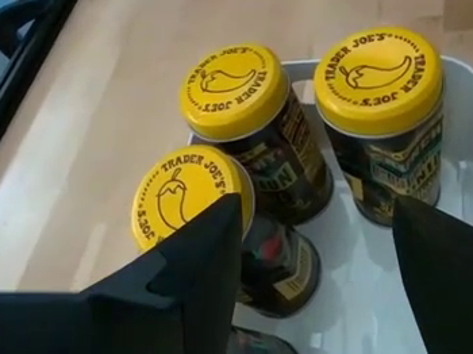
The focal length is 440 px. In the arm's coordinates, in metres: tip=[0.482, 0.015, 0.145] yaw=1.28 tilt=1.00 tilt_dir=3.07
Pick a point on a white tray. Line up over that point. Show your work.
White tray: pixel (352, 333)
Spot straight below the gripper: (378, 330)
Offset right in the image ≈ -0.013 m
Offset up in the image ≈ -0.001 m
Image right, in the arm's axes = (cos(yaw), sin(yaw)) = (cos(1.28), sin(1.28)) = (0.287, 0.958)
Image up, in the arm's axes = (-sin(yaw), cos(yaw)) = (-0.958, 0.287)
Move = offset right × image right + offset up × image up = -0.013 × (0.287, 0.958) + (-0.001) × (-0.958, 0.287) = (-0.003, -0.013) m
New position = tip + move = (0.482, 0.015) + (-0.003, -0.013) = (0.479, 0.002) m
Length of the move = √((-0.003)² + (-0.013)²) = 0.013 m
Lined up already (within 0.02 m)? 0.013 < 0.02, so yes
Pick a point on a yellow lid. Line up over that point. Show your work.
Yellow lid: pixel (379, 73)
Spot straight below the gripper: (378, 330)
Offset right in the image ≈ 0.024 m
Offset up in the image ≈ 0.068 m
Image right, in the arm's axes = (cos(yaw), sin(yaw)) = (cos(1.28), sin(1.28)) = (0.287, 0.958)
Image up, in the arm's axes = (-sin(yaw), cos(yaw)) = (-0.958, 0.287)
Move = offset right × image right + offset up × image up = 0.024 × (0.287, 0.958) + 0.068 × (-0.958, 0.287) = (-0.058, 0.043) m
New position = tip + move = (0.482, 0.015) + (-0.058, 0.043) = (0.424, 0.058) m
Length of the move = √((-0.058)² + 0.043²) = 0.072 m
Lined up already (within 0.02 m)? 0.072 ≥ 0.02, so no
